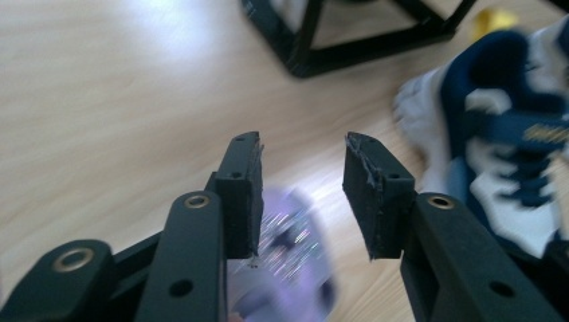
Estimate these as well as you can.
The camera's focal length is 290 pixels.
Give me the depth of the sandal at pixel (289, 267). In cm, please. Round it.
Around 15 centimetres.
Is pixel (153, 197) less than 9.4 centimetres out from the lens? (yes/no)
no
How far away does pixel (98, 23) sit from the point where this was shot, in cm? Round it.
That's 29 centimetres.
